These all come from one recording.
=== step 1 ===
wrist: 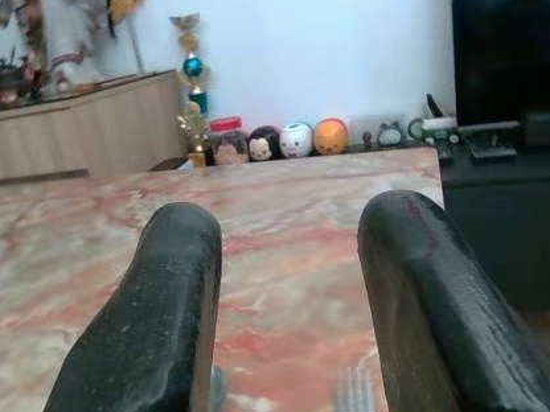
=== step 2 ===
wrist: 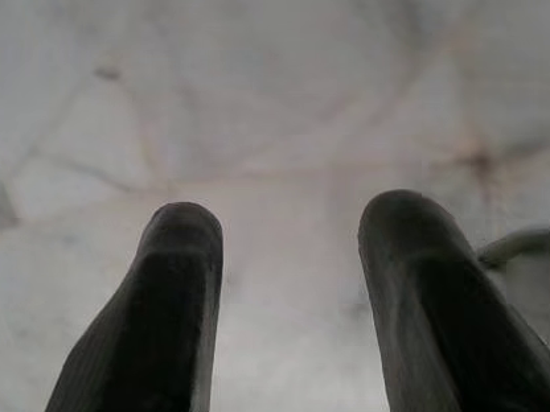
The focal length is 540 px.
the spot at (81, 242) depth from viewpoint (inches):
28.6
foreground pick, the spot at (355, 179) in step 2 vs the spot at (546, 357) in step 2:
spot at (546, 357) in step 2
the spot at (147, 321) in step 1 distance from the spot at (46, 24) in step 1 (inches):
67.2
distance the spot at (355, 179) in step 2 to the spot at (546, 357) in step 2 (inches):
23.4
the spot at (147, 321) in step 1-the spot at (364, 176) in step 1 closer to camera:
spot at (147, 321) in step 1
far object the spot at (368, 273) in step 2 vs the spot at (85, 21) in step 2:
spot at (85, 21) in step 2
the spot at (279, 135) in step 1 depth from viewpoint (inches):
67.6
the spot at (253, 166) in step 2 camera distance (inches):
26.3
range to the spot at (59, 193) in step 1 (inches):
42.1
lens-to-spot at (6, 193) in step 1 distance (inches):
54.2
